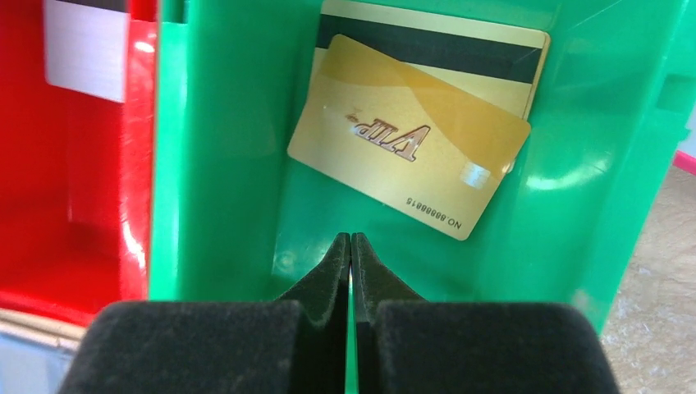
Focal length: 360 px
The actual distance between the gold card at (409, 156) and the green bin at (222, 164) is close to 0.074 meters.
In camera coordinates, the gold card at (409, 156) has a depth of 0.147 meters.
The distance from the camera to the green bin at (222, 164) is 0.110 meters.
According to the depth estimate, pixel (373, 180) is 0.152 meters from the camera.
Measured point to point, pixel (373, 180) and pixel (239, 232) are 0.058 meters apart.
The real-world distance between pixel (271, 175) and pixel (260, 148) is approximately 0.019 meters.
